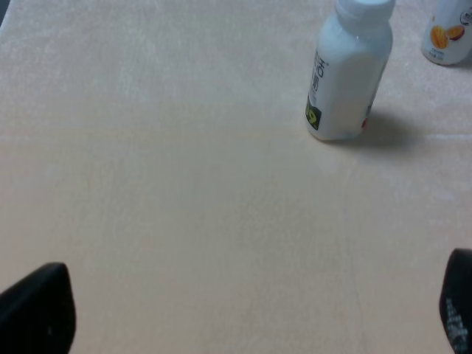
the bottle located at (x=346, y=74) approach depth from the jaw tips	9.8 inches
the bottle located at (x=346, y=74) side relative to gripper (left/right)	Right
